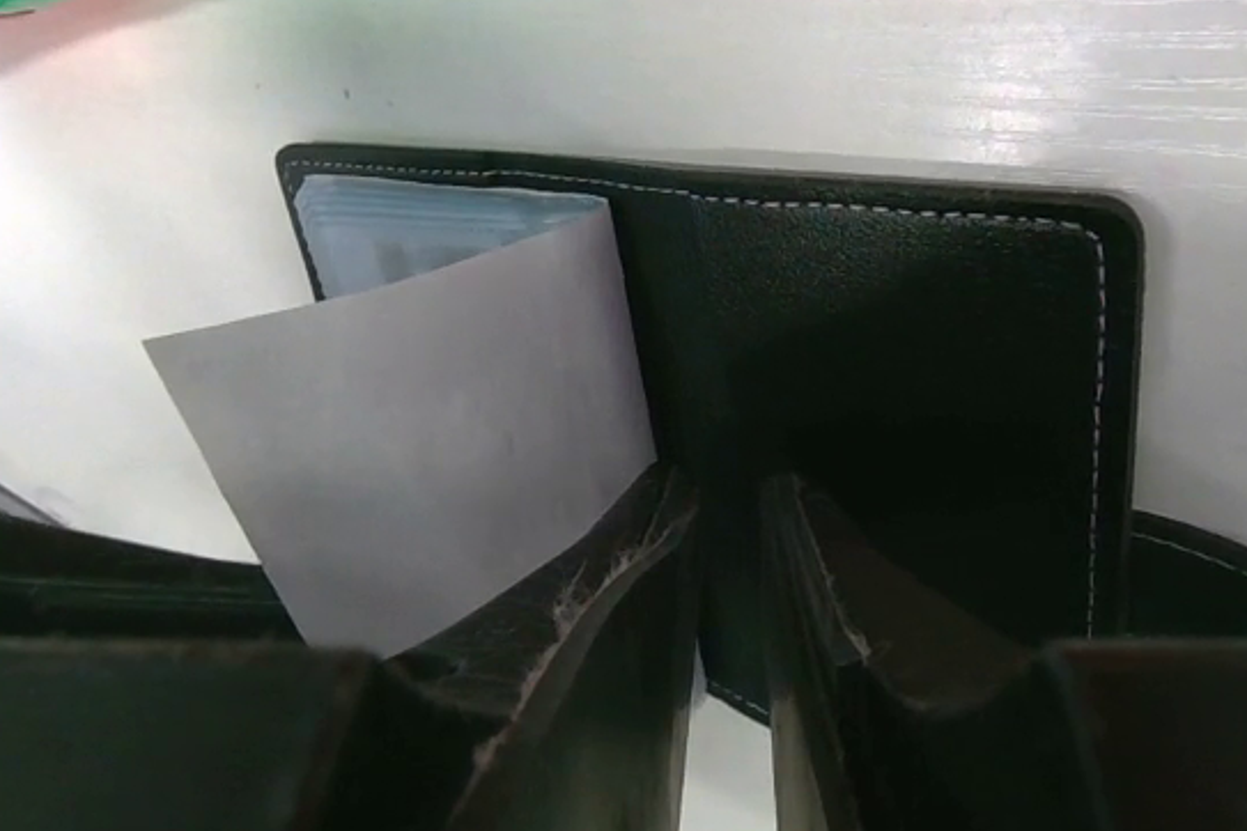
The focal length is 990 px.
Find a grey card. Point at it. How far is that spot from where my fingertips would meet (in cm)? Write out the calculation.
Where the fingertips would meet: pixel (731, 487), depth ≈ 14.9 cm
Grey card: pixel (414, 414), depth ≈ 13.2 cm
Forward = object depth - fingertip depth = 13.2 - 14.9 = -1.7 cm
Right of the fingertips ≈ -4.2 cm
Down from the fingertips ≈ -1.2 cm
Total distance = √(forward² + right² + down²) = √((-1.7)² + (-4.2)² + (-1.2)²) = 4.7 cm
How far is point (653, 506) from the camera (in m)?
0.120
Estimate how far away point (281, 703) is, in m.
0.032
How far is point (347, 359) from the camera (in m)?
0.127
